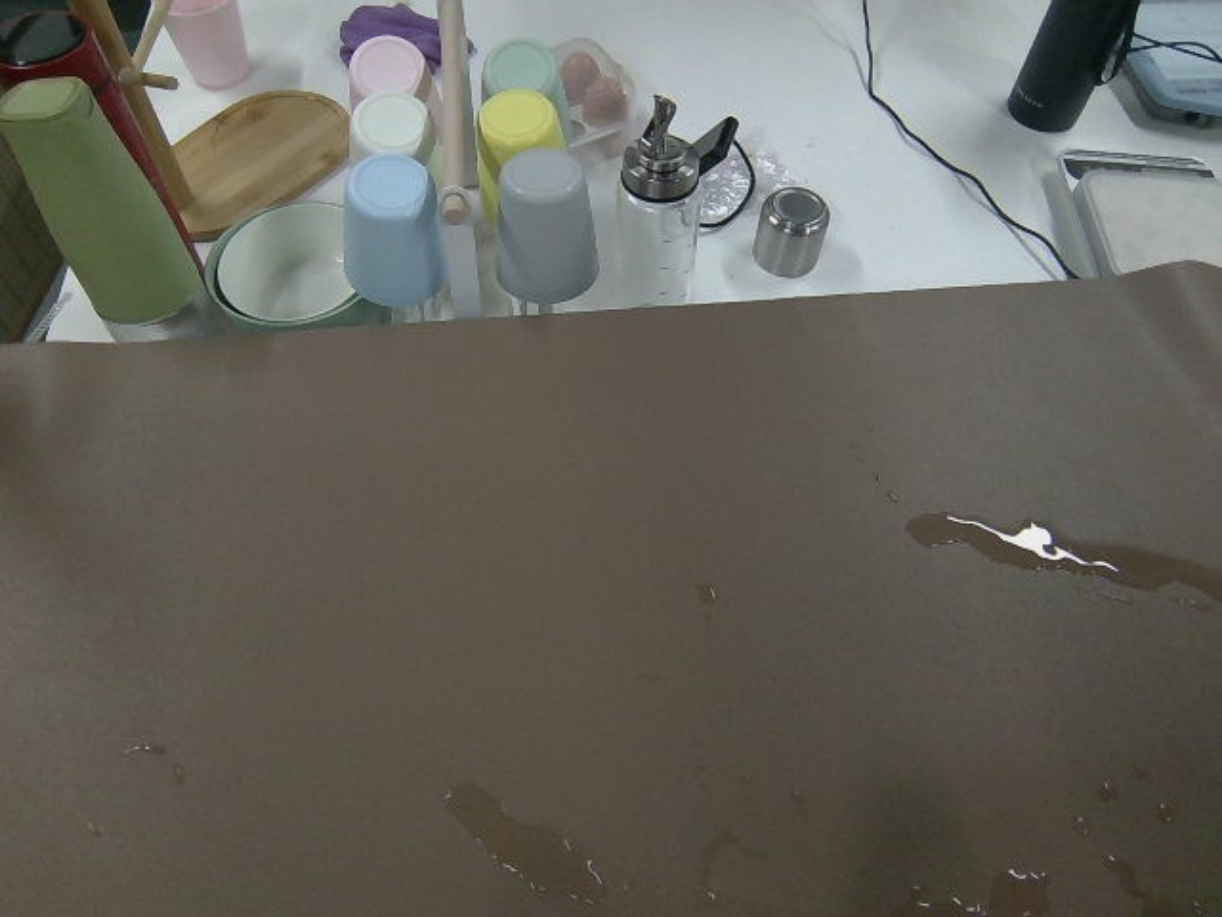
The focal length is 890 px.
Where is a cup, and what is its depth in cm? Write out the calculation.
Pixel: (218, 58)
Edges: (176, 48), (244, 34)
Span in the image = sqrt((244 - 176)^2 + (48 - 34)^2) = 69 px
Actual span ≈ 6.4 cm
Depth = focal length * actual span / span in the image = 890 * 6.4 / 69 = 82.6 cm
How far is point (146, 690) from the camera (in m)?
0.44
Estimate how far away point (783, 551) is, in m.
0.50
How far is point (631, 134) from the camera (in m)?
0.85
